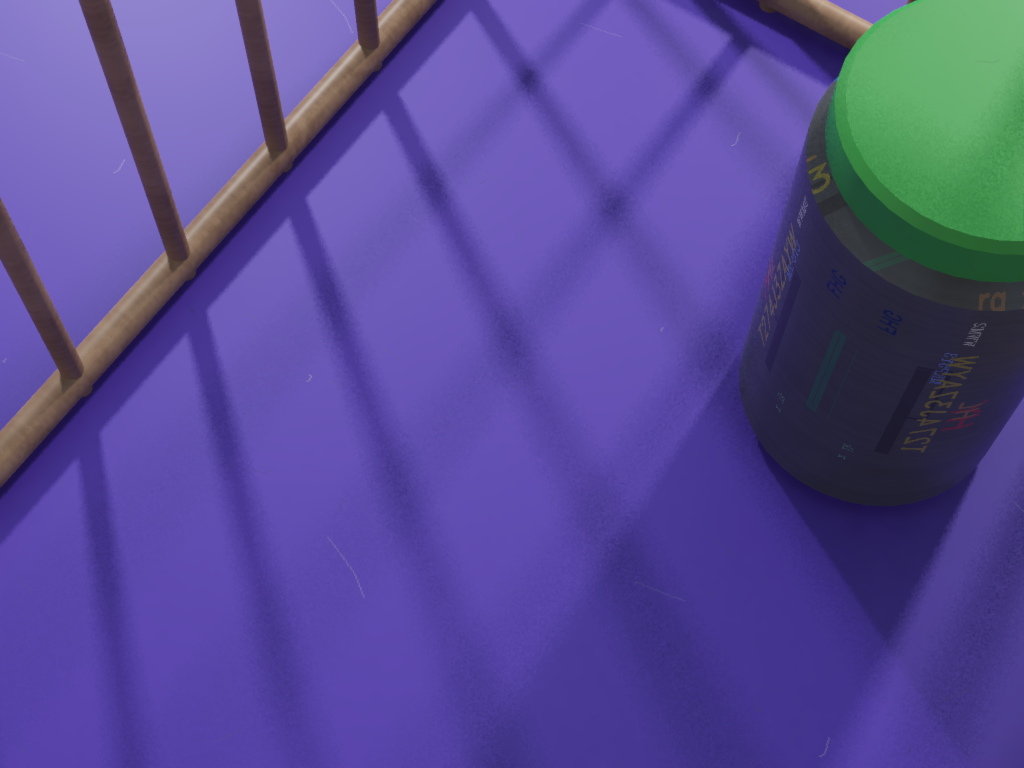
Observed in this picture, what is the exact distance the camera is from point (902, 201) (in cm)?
33.0

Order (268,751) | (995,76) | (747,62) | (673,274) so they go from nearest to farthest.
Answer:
(995,76) < (268,751) < (673,274) < (747,62)

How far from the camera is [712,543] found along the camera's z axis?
440 mm

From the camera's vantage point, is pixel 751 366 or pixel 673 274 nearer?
pixel 751 366

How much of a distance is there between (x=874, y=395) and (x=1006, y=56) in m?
0.085

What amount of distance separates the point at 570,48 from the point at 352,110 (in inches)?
2.84

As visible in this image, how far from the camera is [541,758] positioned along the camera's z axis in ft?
1.357

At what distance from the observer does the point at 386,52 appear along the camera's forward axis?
503 millimetres

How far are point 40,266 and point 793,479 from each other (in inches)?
8.91

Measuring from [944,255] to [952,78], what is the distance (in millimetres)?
40

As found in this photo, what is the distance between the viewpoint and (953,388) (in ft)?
1.229

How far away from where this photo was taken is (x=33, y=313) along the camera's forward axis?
0.414 m

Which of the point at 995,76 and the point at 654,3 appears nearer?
the point at 995,76

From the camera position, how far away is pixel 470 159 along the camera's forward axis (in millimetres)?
495

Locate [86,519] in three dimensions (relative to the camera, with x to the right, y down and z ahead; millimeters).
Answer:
(-116, 37, 441)

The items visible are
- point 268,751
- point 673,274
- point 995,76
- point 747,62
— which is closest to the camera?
point 995,76

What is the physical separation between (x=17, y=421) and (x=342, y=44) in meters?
0.160

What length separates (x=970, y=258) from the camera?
1.083ft

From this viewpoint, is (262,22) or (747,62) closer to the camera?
(262,22)

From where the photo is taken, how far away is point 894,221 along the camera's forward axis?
13.11 inches

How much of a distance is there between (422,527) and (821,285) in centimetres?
13.5

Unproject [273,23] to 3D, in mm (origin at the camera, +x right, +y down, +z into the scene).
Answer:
(-76, -115, 517)

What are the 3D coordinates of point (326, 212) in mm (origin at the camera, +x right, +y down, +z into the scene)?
(-56, -51, 486)
